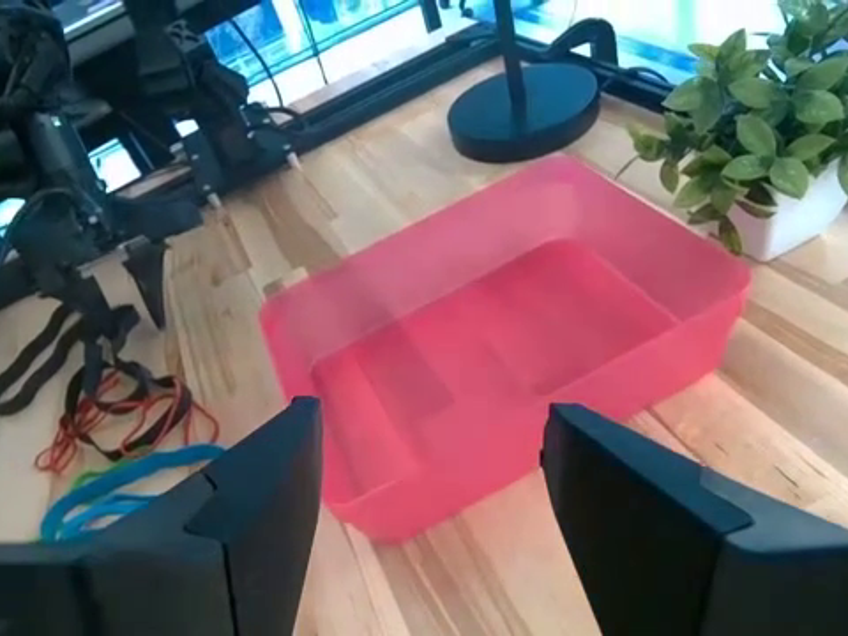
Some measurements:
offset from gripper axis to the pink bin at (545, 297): right by 10.6 cm, down by 7.6 cm
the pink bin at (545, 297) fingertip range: 32.9 cm
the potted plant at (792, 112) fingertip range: 30.2 cm
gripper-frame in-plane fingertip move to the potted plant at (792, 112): right by 20.1 cm, up by 5.3 cm
